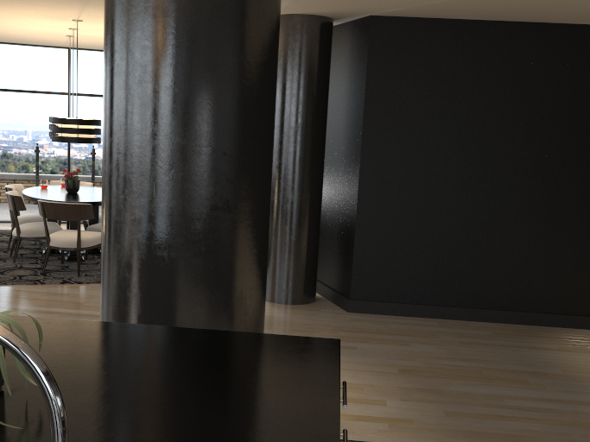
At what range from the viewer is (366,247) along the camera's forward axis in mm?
7191

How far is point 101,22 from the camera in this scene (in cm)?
852

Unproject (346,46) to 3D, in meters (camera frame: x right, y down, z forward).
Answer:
(0.50, -1.67, 7.45)

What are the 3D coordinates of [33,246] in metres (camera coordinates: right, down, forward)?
(-3.38, 0.33, 9.75)

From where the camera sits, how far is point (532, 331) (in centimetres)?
696

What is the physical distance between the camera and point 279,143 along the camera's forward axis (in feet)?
23.9

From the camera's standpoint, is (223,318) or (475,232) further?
(475,232)

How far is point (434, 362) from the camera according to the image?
5821 millimetres

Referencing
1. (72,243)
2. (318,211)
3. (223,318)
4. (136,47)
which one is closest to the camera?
(136,47)

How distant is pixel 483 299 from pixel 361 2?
2.93 m

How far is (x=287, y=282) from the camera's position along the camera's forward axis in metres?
7.41

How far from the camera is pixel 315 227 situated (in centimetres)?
745

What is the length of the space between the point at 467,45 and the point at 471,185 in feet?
4.08

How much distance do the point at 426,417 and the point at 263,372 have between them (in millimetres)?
2910

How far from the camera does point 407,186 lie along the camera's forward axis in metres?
7.10

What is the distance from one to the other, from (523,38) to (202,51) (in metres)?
4.41

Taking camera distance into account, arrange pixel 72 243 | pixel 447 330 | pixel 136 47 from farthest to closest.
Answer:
pixel 72 243, pixel 447 330, pixel 136 47

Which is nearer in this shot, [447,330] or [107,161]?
[107,161]

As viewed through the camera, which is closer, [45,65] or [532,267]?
[532,267]

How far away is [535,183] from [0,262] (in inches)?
230

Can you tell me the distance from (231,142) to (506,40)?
425 centimetres

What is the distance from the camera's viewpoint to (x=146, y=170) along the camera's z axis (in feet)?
10.9

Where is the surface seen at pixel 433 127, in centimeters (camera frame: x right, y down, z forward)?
(125, -85, 703)
